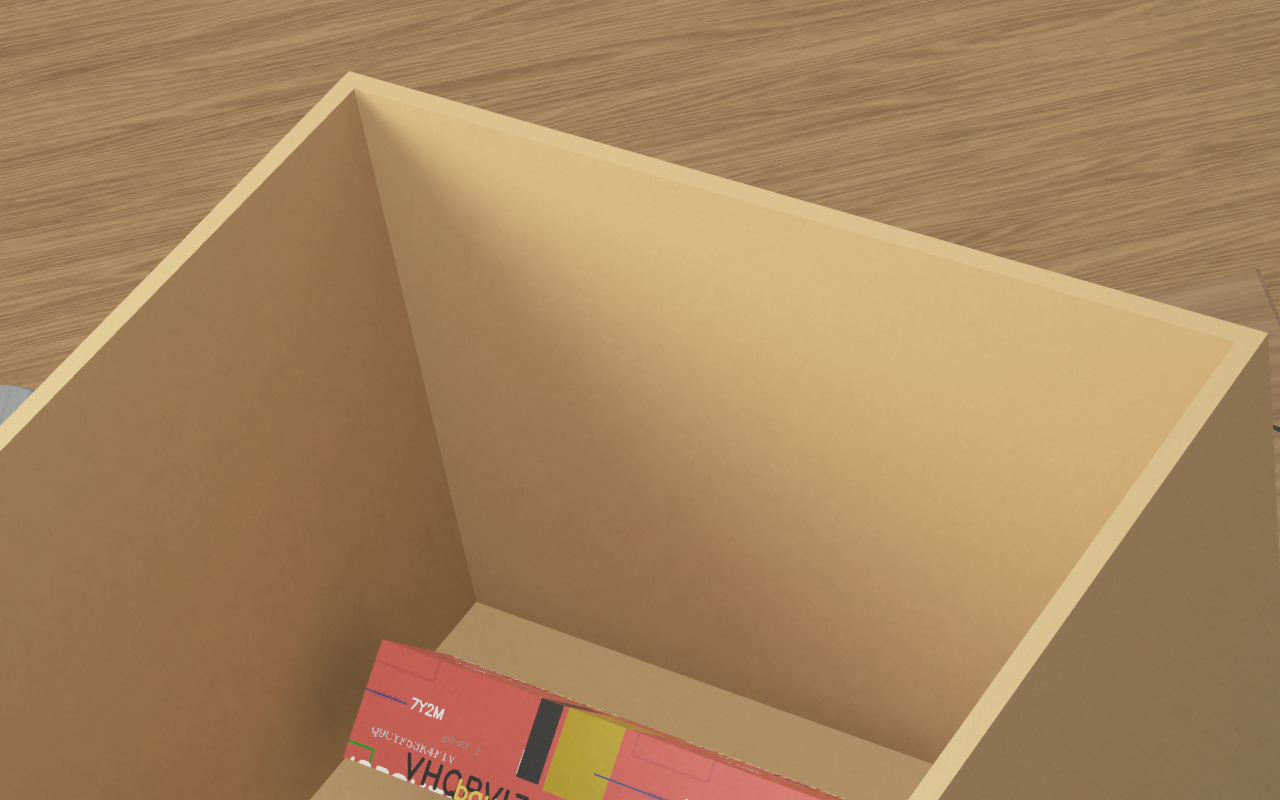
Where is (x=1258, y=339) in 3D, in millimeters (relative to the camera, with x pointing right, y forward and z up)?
(162, 1059, 16)

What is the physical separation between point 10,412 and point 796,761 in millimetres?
268

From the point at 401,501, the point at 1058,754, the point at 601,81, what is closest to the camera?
the point at 1058,754

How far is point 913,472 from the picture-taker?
1.169 metres

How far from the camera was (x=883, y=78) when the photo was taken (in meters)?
2.862

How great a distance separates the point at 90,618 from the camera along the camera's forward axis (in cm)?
115.4

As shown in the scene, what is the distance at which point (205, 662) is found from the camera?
1211 mm

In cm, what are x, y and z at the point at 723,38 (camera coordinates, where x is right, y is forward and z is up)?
(6.1, 292.3, 26.2)

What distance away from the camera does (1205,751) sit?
1107 mm

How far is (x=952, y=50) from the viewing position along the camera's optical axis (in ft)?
9.433

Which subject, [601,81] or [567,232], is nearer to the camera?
[567,232]

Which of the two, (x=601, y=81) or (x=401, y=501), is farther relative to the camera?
(x=601, y=81)

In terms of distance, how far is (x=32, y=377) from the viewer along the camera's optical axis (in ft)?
9.026

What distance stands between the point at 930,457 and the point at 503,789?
0.172 m

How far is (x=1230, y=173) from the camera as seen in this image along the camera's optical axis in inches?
107.57

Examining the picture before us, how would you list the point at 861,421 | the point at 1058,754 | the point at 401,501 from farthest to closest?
the point at 401,501, the point at 861,421, the point at 1058,754

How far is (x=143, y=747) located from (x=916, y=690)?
236 millimetres

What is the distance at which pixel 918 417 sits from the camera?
1.151m

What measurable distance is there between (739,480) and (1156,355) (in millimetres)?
178

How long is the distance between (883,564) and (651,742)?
87 mm

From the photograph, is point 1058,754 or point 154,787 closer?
point 1058,754

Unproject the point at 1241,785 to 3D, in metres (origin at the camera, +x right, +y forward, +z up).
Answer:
(0.170, 1.141, -0.109)

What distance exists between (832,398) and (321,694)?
0.210m
